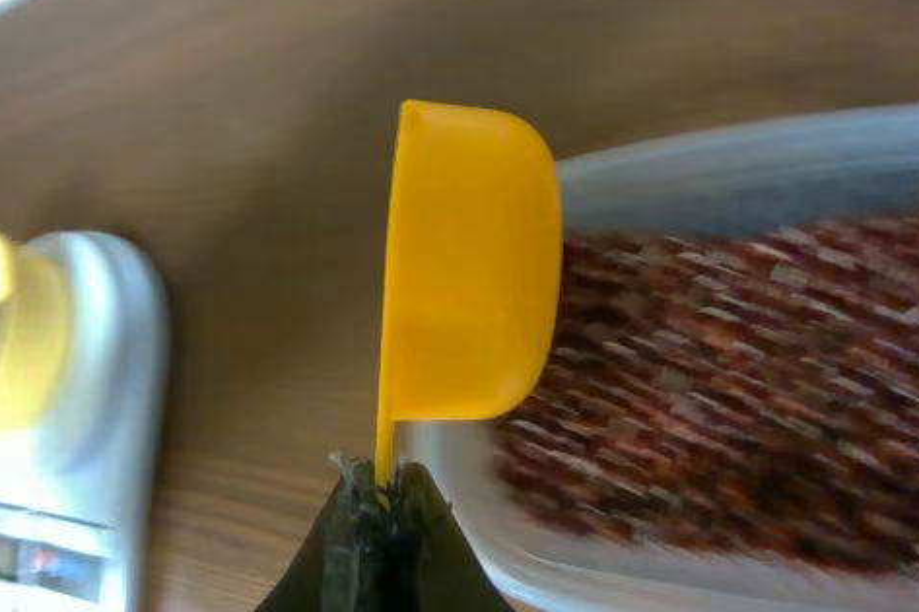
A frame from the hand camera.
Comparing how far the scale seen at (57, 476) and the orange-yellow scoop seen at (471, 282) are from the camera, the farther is the scale.
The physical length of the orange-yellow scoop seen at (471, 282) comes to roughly 5.4 cm.
